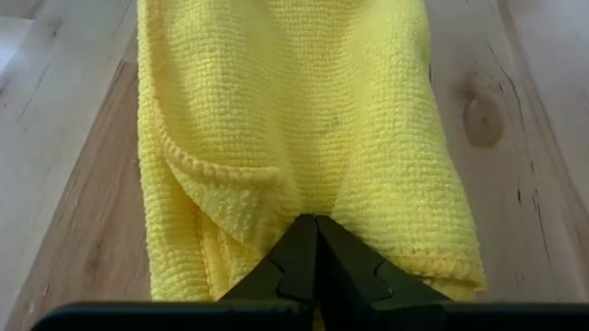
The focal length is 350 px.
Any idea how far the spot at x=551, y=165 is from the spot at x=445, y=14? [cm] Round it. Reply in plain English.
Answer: A straight line from the spot at x=551, y=165 to the spot at x=445, y=14 would be 7 cm long.
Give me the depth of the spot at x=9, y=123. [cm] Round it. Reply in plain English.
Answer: Measured from the camera, the spot at x=9, y=123 is 11 cm away.
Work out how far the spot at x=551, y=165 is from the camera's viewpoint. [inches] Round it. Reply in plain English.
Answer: The estimated depth of the spot at x=551, y=165 from the camera is 5 in.
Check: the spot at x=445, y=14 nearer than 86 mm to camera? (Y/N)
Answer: N
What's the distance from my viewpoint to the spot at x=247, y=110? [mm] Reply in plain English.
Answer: Looking through the camera, the spot at x=247, y=110 is about 100 mm away.
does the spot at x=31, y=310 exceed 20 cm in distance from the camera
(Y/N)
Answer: N
